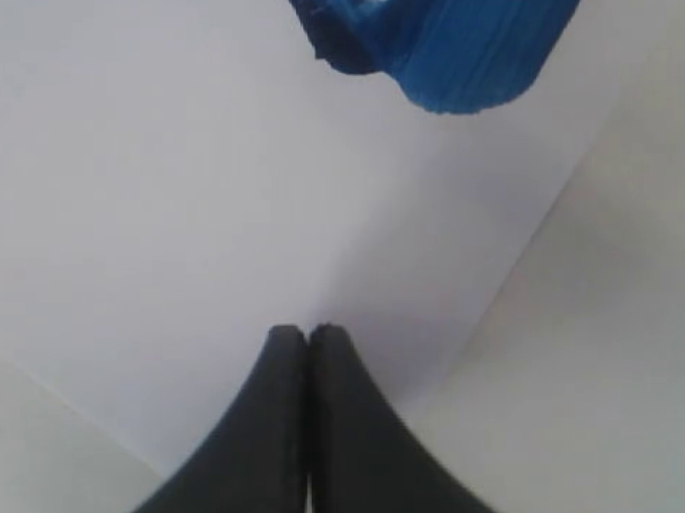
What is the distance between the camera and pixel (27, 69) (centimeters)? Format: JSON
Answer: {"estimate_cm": 14.1}
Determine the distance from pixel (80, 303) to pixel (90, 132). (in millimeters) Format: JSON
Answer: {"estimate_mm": 35}
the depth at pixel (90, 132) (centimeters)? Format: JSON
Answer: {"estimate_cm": 13.9}
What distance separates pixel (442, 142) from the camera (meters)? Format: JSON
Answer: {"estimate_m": 0.140}
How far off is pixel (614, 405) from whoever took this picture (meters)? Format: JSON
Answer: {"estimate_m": 0.132}
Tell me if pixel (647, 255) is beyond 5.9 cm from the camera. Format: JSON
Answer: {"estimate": true}
